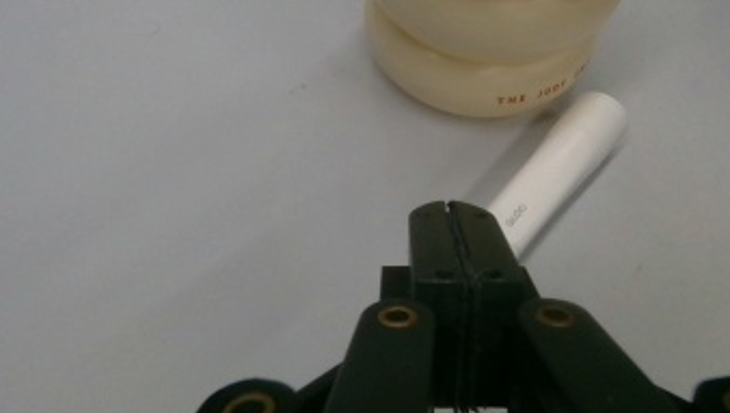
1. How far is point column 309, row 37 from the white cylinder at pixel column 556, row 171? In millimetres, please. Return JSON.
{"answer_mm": 135}
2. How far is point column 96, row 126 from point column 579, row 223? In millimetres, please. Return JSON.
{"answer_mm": 208}
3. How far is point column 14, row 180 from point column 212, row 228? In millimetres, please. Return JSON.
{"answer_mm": 87}
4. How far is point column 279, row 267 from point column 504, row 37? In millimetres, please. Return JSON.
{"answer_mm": 115}
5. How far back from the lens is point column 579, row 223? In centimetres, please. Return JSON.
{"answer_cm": 18.2}
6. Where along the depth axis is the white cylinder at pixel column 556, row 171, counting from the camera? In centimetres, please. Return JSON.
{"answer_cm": 16.8}
